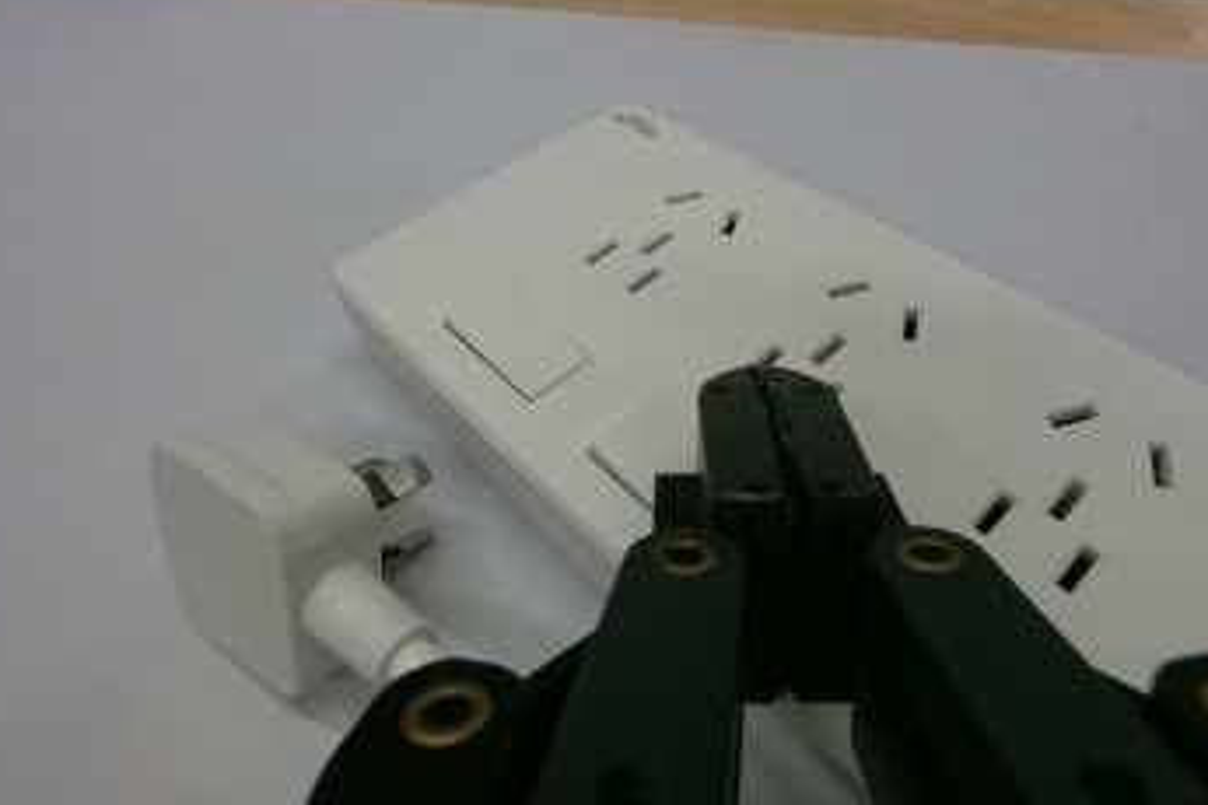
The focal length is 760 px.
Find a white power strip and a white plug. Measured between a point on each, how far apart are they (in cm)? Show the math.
White power strip: pixel (1185, 530), depth: about 10.5 cm
White plug: pixel (267, 512), depth: about 10.3 cm
Difference across the image: about 12.6 cm
Depth difference = 10.5 - 10.3 = 0.2 cm
Straight-line distance = sqrt(difference across the image^2 + depth difference^2) = sqrt(12.6^2 + 0.2^2) = 12.6 cm
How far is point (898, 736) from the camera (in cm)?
6.7
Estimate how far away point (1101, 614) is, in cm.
9.8
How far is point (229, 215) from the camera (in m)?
0.214
